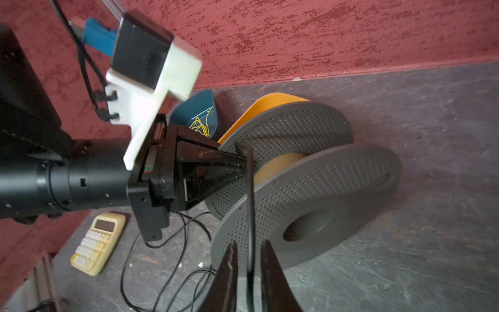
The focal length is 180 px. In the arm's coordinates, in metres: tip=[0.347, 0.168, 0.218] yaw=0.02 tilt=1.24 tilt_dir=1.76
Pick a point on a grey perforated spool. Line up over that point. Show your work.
Grey perforated spool: pixel (342, 182)
Going straight down, the gripper lands at: (313, 291)
Error right in the image ≈ 0.064 m
Error up in the image ≈ 0.055 m
Image right, in the arm's axes = (cos(yaw), sin(yaw)) = (cos(0.02), sin(0.02)) = (1.000, 0.020)
Image up, in the arm's axes = (-sin(yaw), cos(yaw)) = (-0.020, 1.000)
Move = error right × image right + error up × image up = 0.064 × (1.000, 0.020) + 0.055 × (-0.020, 1.000) = (0.063, 0.056) m
New position = tip + move = (0.347, 0.168) + (0.063, 0.056) = (0.410, 0.224) m
Length of the move = √(0.063² + 0.056²) = 0.084 m
Already lined up (within 0.02 m)? 0.084 ≥ 0.02, so no
